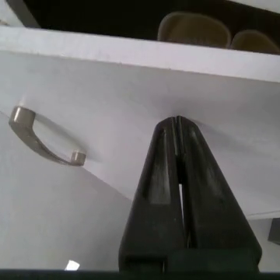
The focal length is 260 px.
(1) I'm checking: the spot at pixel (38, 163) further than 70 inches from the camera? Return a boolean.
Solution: false
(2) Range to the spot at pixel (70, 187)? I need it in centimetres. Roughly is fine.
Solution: Close to 102 centimetres.
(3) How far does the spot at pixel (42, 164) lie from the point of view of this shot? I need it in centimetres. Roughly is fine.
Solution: Maybe 105 centimetres.
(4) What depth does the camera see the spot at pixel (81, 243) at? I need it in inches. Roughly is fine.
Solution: Close to 38 inches.
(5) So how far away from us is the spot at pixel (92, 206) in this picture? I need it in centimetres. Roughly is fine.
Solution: The camera is 99 centimetres from the spot at pixel (92, 206).
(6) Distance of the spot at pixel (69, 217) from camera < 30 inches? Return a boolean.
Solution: false
